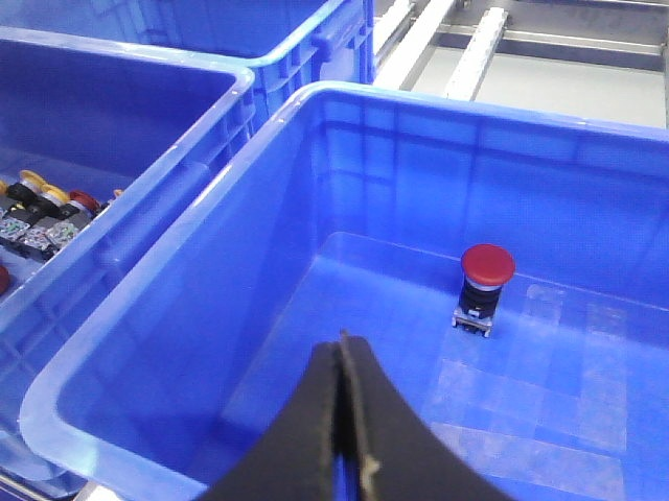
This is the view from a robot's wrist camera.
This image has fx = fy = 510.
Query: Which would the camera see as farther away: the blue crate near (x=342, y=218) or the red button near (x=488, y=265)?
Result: blue crate
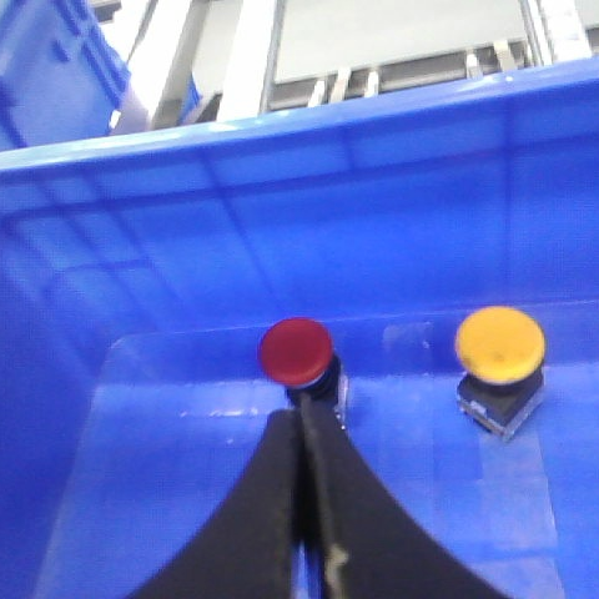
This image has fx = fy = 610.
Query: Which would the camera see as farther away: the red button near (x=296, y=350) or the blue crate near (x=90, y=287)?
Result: blue crate
